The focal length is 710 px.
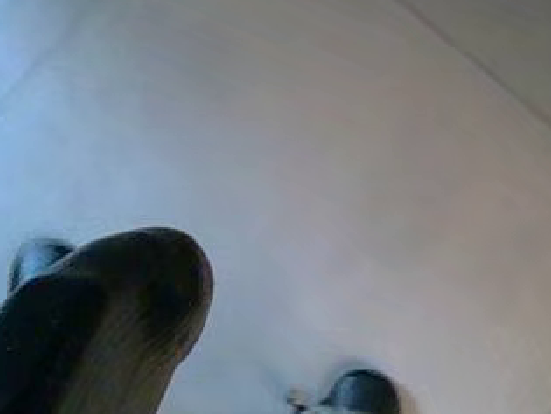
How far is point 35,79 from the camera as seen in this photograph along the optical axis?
0.713 meters

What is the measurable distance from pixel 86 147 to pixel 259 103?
170mm

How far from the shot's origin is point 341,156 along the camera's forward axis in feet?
2.168

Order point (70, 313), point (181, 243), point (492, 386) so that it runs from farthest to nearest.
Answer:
point (492, 386), point (181, 243), point (70, 313)

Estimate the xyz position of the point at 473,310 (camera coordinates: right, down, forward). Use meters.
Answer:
(0.182, 0.095, 0.638)

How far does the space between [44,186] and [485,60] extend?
43.5 centimetres

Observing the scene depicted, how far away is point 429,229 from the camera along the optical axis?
647 mm

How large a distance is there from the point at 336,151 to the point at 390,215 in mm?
79

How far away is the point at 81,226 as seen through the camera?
2.277 ft

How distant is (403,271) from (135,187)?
10.36 inches

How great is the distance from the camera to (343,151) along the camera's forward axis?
0.661 m

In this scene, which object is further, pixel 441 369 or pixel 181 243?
pixel 441 369

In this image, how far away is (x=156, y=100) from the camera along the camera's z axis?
693 mm

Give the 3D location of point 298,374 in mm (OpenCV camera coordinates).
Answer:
(22, 153, 655)

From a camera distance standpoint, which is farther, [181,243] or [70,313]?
[181,243]

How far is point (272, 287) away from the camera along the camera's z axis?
663 mm

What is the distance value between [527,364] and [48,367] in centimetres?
63.0

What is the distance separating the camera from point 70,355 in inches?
2.74

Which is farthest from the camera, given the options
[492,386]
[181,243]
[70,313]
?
[492,386]

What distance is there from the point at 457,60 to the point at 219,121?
9.19 inches

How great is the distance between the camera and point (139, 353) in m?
0.085

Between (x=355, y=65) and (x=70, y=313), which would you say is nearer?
(x=70, y=313)

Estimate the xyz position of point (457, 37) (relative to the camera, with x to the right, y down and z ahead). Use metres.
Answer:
(0.173, -0.162, 0.654)
